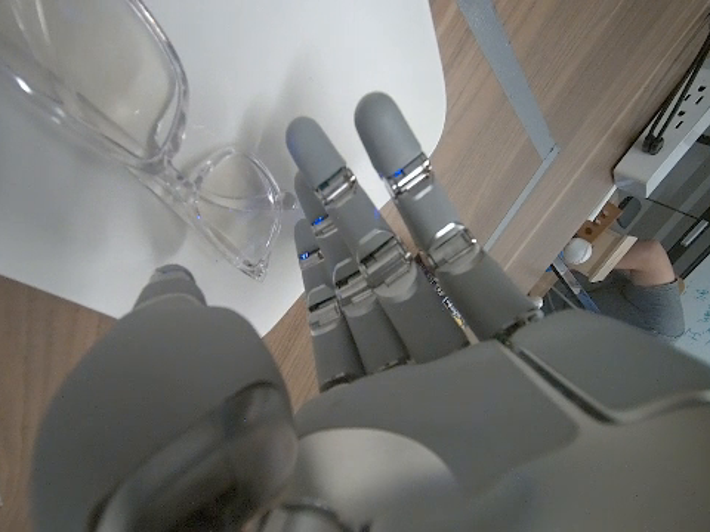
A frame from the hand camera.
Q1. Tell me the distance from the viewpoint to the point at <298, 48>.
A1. approximately 13.9 centimeters

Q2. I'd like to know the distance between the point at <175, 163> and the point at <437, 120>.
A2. approximately 14.8 centimeters

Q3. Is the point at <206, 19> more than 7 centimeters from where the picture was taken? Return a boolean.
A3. true

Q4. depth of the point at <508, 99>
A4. approximately 28.3 centimeters

